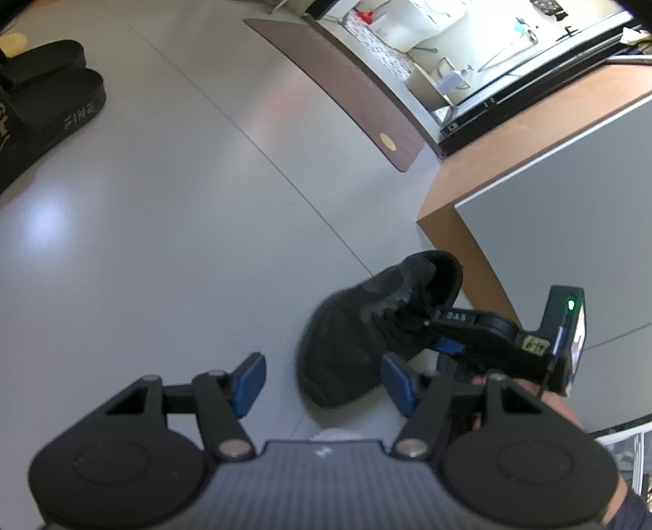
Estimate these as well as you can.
What depth would a depth sensor at the camera report for the point at <398, 108>? Answer: The estimated depth of the point at <398, 108> from the camera is 82.3 cm.
Please tell me the depth of the brown mat at <345, 89> as seen from the camera. Answer: In this image, the depth of the brown mat at <345, 89> is roughly 63.7 cm.
Say the depth of the point at <393, 32>. Answer: The z-distance from the camera to the point at <393, 32> is 145.2 cm.
Depth to the point at <321, 215>, please. Answer: The z-distance from the camera to the point at <321, 215> is 41.0 cm.
